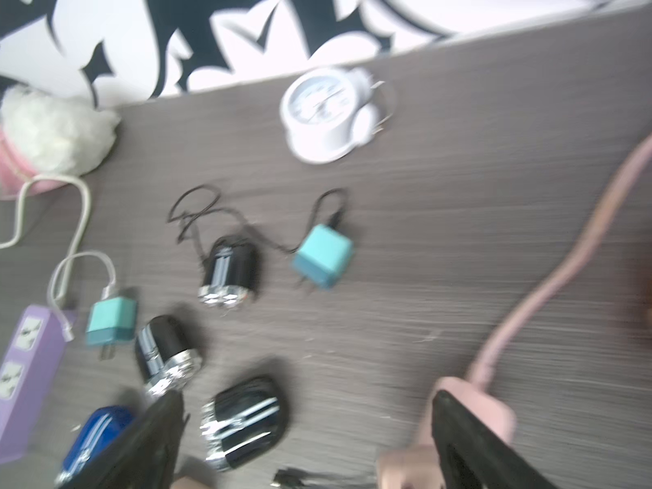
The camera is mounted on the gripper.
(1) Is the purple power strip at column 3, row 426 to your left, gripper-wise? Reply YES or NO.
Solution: YES.
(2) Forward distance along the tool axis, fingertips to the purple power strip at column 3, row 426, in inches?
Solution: 4.7 in.
